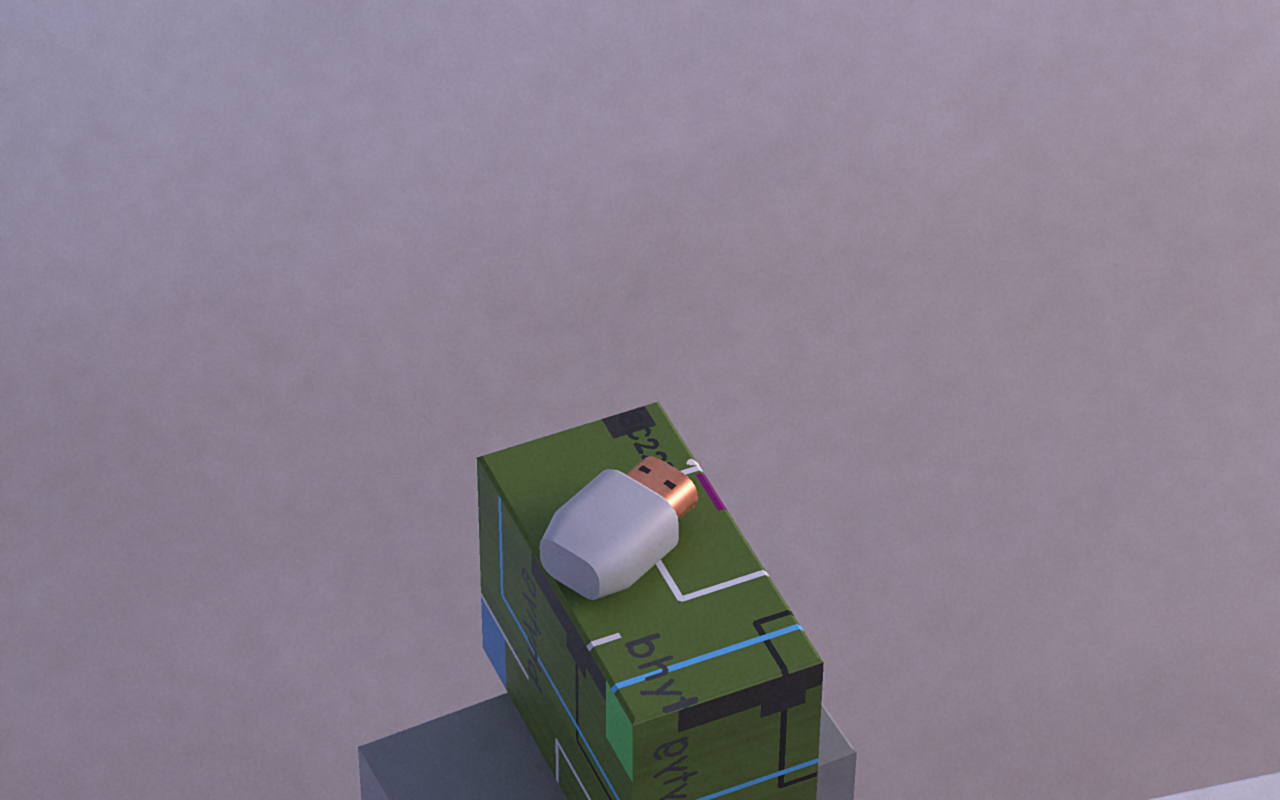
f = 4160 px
Range to the box at column 651, row 650 in metres? Format: JSON -> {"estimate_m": 0.683}
In this picture, how far from the camera is the plug at column 617, row 528 in metres? Format: JSON -> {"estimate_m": 0.687}
Of the spot at pixel column 863, row 122 and the spot at pixel column 575, row 642, which is a longer way from the camera? Format: JSON -> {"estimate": "spot at pixel column 863, row 122"}
Estimate the distance between the camera and the spot at pixel column 357, row 205. Answer in metres. Format: JSON -> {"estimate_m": 1.068}
